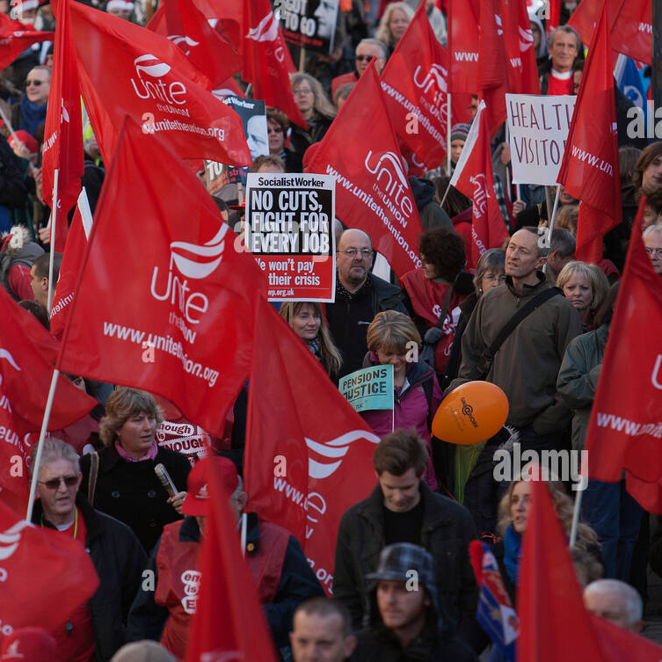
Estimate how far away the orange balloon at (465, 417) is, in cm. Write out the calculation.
Endpoints: (434, 414), (508, 414)
Actual size ≈ 29.7 cm
Apparent size = 508 - 434 = 74 px
Focal length ≈ 1880 px
Depth = focal length × actual size / apparent size = 1880 × 29.7 / 74 = 754.5 cm
